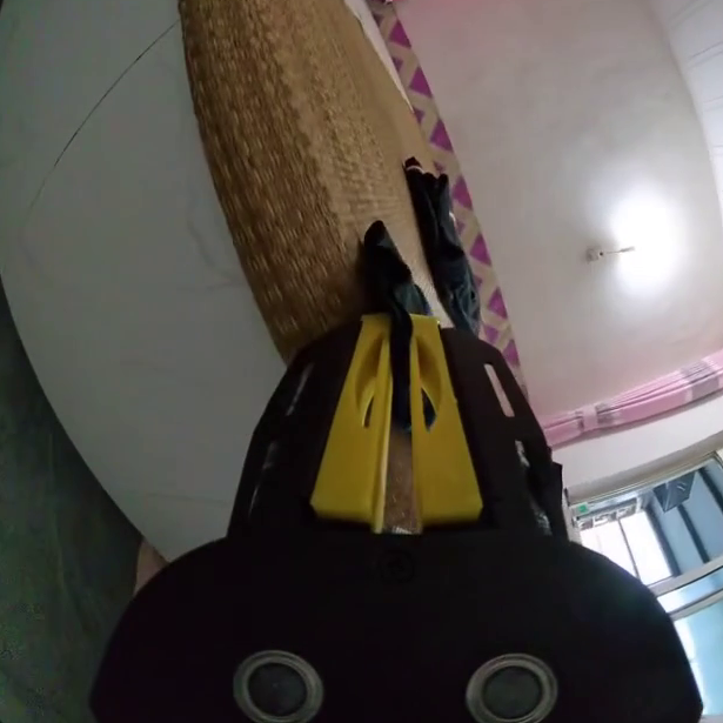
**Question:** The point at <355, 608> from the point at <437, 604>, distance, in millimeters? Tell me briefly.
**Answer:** About 13 millimetres, straight-line.

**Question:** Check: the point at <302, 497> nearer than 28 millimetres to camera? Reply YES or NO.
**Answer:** NO.

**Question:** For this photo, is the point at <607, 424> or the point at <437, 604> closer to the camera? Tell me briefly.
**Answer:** Closer: the point at <437, 604>

